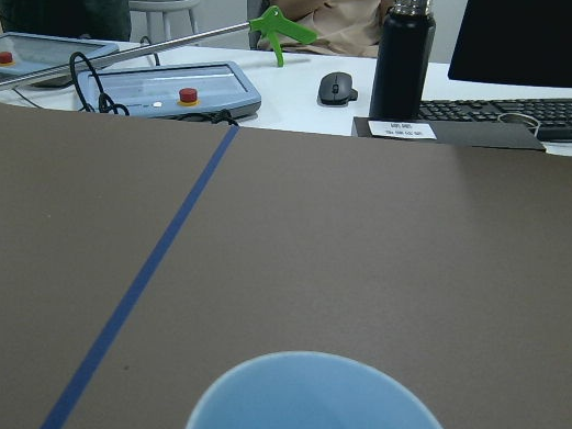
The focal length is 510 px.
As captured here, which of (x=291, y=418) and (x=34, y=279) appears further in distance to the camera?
(x=34, y=279)

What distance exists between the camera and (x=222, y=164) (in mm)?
488

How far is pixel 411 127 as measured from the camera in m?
0.668

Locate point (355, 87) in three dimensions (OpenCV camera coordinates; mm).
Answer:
(134, -249, 1002)

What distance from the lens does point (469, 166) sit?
19.81 inches

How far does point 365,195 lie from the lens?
1.470 feet

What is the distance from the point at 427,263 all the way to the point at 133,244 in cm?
21.6

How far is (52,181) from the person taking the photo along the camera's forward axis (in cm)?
44.5

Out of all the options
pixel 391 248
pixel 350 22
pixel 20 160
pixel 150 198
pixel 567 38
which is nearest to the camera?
pixel 391 248

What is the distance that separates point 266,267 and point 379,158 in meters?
0.210

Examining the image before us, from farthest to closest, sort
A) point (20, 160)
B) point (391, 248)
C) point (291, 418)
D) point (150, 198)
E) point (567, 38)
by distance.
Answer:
point (567, 38) > point (20, 160) > point (150, 198) > point (391, 248) > point (291, 418)

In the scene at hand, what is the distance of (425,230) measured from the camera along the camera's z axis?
40.5 cm

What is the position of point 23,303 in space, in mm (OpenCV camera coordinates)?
(-167, 57, 314)

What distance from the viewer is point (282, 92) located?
965 mm

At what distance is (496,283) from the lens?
13.93 inches

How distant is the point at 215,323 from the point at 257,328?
26mm

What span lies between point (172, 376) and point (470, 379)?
0.537ft

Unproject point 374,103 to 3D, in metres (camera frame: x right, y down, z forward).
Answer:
(0.127, -0.159, 0.736)

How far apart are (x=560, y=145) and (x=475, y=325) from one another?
0.607 metres

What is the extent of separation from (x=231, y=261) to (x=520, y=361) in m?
0.192

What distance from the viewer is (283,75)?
1.054m

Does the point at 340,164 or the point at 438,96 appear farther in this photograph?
the point at 438,96

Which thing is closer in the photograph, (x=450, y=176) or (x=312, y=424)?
(x=312, y=424)
